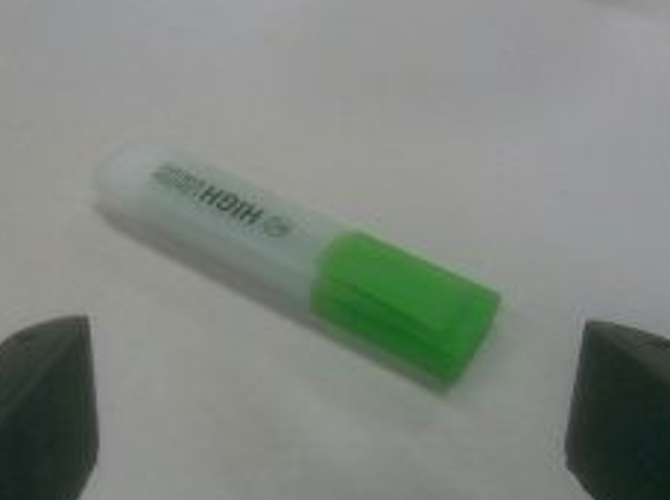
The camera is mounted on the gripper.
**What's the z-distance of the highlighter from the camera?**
16.5 centimeters

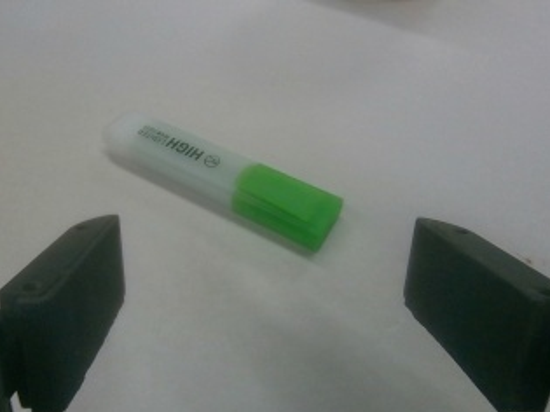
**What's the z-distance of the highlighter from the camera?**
16.7 centimeters

